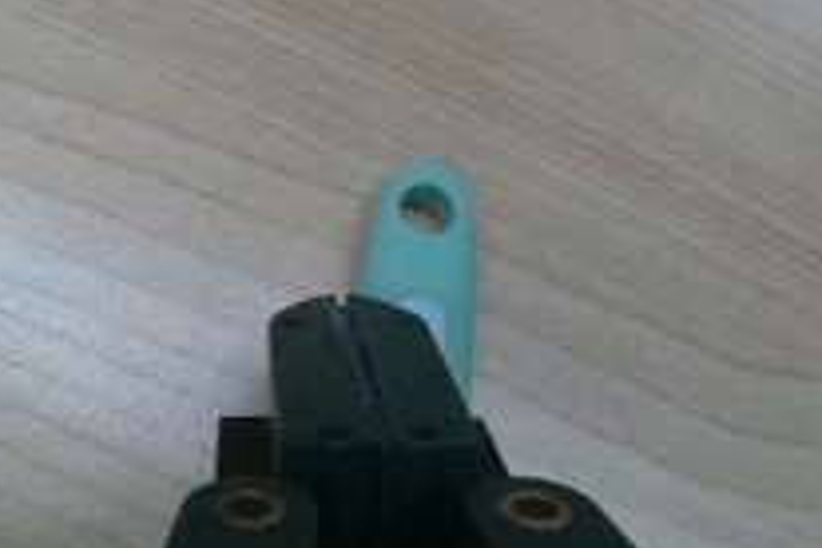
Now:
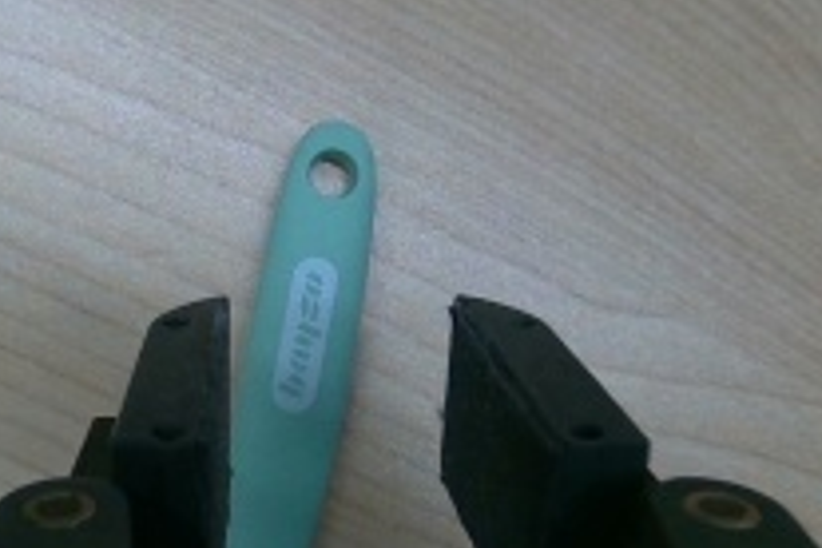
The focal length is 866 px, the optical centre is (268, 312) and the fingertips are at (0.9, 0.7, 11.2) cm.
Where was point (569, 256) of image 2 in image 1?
[700, 311]
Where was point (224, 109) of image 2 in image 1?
[305, 156]
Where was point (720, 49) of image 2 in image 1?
[819, 103]
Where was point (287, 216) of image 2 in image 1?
[380, 253]
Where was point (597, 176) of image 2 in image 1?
[716, 227]
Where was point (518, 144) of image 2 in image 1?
[625, 194]
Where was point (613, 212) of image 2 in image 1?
[740, 264]
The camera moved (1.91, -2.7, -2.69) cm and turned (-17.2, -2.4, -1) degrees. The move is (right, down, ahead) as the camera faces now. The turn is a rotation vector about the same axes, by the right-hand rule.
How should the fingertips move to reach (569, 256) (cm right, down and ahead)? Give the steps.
In image 1: (700, 311)
Lens distortion: small
With the camera's turn undone = (700, 311) rotated by (17.2, 2.4, 1) degrees = (770, 48)
Parallax in y = 48 − 256 = -208 px
Pixels from centre = 48 − 312 = -264 px
Depth = (focal length × move down − pixels from centre × move ahead) ÷ parallax = (866 × (-2.7) − (-264) × (-2.69)) ÷ (-208) = (-2338.2 − 710.16) ÷ (-208) = -3048.36 ÷ (-208) = 14.7 cm
Right of the camera = (x − centre x) × depth ÷ focal length = (569 − 268) × 14.7 ÷ 866 = 5.1 cm
Down from the camera = (y − centre y) × depth ÷ focal length = (256 − 312) × 14.7 ÷ 866 = -1.0 cm
Offset = (right, down, depth) − fingertips = (5.1, -1.0, 14.7) − (0.9, 0.7, 11.2) = (4.2, -1.7, 3.5) cm
Between the fingers? no
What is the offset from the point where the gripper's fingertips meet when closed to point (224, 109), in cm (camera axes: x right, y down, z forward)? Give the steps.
In image 1: (305, 156)
Lens distortion: small
With the camera's turn undone = (305, 156) rotated by (17.2, 2.4, 1) degrees = (353, -137)
Parallax in y = -137 − 109 = -246 px
Pixels from centre = -137 − 312 = -449 px
Depth = (focal length × move down − pixels from centre × move ahead) ÷ parallax = (866 × (-2.7) − (-449) × (-2.69)) ÷ (-246) = (-2338.2 − 1207.81) ÷ (-246) = -3546.01 ÷ (-246) = 14.4 cm
Right of the camera = (x − centre x) × depth ÷ focal length = (224 − 268) × 14.4 ÷ 866 = -0.7 cm
Down from the camera = (y − centre y) × depth ÷ focal length = (109 − 312) × 14.4 ÷ 866 = -3.4 cm
Offset = (right, down, depth) − fingertips = (-0.7, -3.4, 14.4) − (0.9, 0.7, 11.2) = (-1.6, -4.1, 3.2) cm
Between the fingers? no
